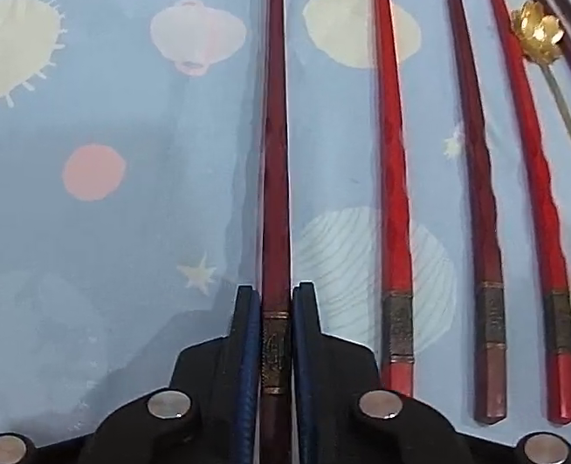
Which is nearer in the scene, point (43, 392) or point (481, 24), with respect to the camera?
point (43, 392)

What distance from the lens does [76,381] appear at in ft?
0.416

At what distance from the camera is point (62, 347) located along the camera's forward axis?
0.427 ft

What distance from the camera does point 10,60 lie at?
170 millimetres

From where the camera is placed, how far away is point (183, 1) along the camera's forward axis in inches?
7.50

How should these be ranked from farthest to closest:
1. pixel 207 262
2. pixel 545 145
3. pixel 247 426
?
1. pixel 545 145
2. pixel 207 262
3. pixel 247 426

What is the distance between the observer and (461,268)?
0.153 m

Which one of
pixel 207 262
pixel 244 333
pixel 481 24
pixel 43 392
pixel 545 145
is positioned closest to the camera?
pixel 244 333

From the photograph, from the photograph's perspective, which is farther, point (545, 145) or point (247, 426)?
point (545, 145)

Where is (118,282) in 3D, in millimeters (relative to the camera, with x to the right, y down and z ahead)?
(-45, 14, 140)

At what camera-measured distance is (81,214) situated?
147mm

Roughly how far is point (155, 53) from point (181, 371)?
123 mm

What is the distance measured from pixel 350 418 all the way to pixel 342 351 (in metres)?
0.020

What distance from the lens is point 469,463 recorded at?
68mm

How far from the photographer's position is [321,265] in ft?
0.487

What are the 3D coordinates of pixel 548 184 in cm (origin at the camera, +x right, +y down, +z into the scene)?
(8.8, -1.4, 16.5)

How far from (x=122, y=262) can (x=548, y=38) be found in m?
0.183

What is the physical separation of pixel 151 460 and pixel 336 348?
42mm

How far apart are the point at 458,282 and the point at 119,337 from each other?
0.095 metres

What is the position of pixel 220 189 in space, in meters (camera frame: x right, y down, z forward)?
(-0.019, -0.012, 0.156)

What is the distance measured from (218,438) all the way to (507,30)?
196 millimetres

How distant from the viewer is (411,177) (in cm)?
16.5

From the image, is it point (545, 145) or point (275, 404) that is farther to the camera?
point (545, 145)
